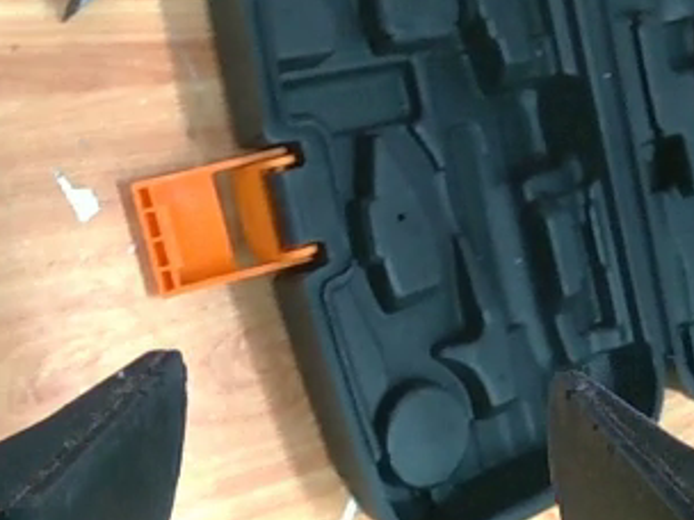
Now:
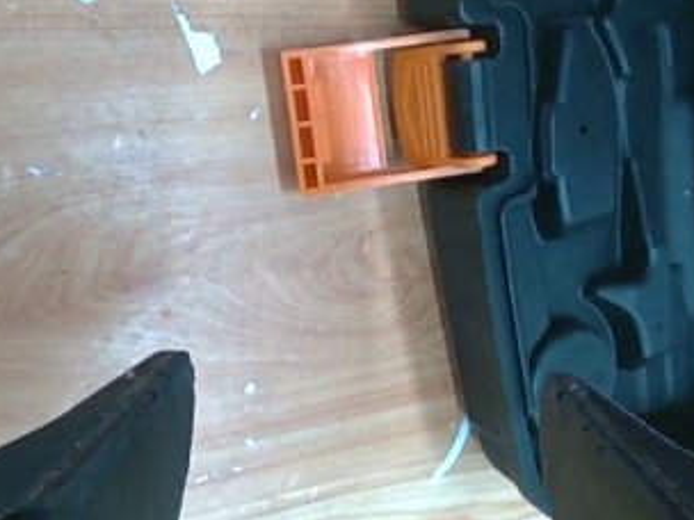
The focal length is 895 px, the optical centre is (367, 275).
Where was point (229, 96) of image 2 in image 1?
[109, 237]
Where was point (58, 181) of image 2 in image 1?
out of view
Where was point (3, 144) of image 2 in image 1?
out of view
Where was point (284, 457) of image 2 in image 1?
out of view
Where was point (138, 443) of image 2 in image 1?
on the gripper
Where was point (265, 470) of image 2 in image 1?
out of view
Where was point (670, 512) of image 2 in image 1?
on the gripper
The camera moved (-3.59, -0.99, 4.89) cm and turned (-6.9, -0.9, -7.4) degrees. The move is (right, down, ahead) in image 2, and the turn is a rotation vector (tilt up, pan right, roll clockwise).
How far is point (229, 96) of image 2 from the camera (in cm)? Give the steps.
In image 1: (109, 237)
Lens distortion: small
Corrected for the turn = (109, 237) rotated by (6.9, 0.9, 7.4) degrees = (135, 96)
Parallax in x = 135 − 229 = -94 px
Pixels from centre = 135 − 367 = -232 px
Depth = (focal length × move right − pixels from centre × move ahead) / parallax = (895 × (-3.59) − (-232) × 4.89) / (-94) = (-3213.05 − (-1134.48)) / (-94) = -2078.57 / (-94) = 22.1 cm
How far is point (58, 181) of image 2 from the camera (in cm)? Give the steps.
In image 1: out of view, so can't triangulate
Depth ≈ 19.8 cm
